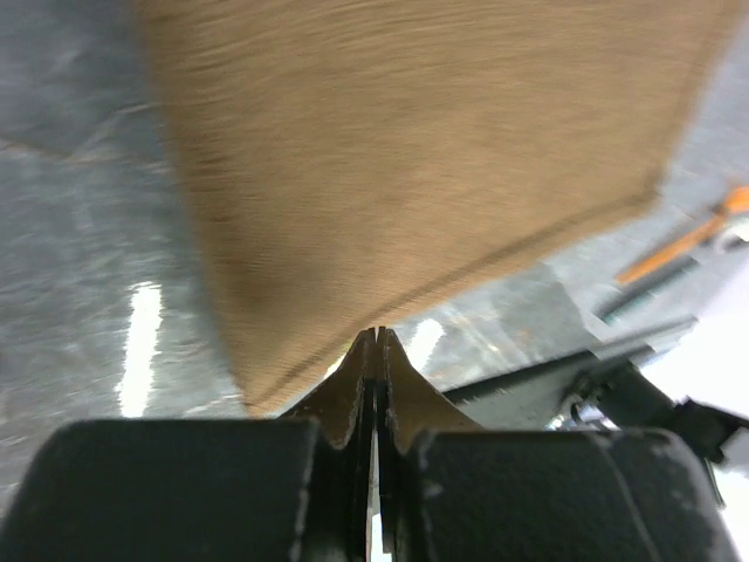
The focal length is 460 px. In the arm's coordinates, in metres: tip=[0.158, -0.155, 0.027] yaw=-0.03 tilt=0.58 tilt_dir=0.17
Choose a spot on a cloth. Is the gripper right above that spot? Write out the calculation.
Cloth: at (383, 155)
Going straight down, the gripper lands at: (338, 294)
Gap right in the image ≈ 0.016 m
Gap up in the image ≈ 0.051 m
Image right, in the arm's axes = (cos(yaw), sin(yaw)) = (cos(-0.03), sin(-0.03)) = (1.000, -0.030)
Image up, in the arm's axes = (-sin(yaw), cos(yaw)) = (0.030, 1.000)
Move = gap right × image right + gap up × image up = 0.016 × (1.000, -0.030) + 0.051 × (0.030, 1.000) = (0.018, 0.051) m
New position = tip + move = (0.158, -0.155) + (0.018, 0.051) = (0.176, -0.104) m
Distance to move = √(0.018² + 0.051²) = 0.054 m
Lined up (within 0.02 m)? 0.054 ≥ 0.02, so no
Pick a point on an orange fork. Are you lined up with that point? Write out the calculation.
Orange fork: at (706, 228)
Going straight down, the gripper lands at: (338, 294)
Gap right in the image ≈ 0.352 m
Gap up in the image ≈ -0.122 m, ignoring height (the point only appears above the landing spot because of the viewpoint)
Image right, in the arm's axes = (cos(yaw), sin(yaw)) = (cos(-0.03), sin(-0.03)) = (1.000, -0.030)
Image up, in the arm's axes = (-sin(yaw), cos(yaw)) = (0.030, 1.000)
Move = gap right × image right + gap up × image up = 0.352 × (1.000, -0.030) + (-0.122) × (0.030, 1.000) = (0.348, -0.133) m
New position = tip + move = (0.158, -0.155) + (0.348, -0.133) = (0.506, -0.288) m
Distance to move = √(0.348² + (-0.133)²) = 0.373 m
Lined up (within 0.02 m)? 0.373 ≥ 0.02, so no
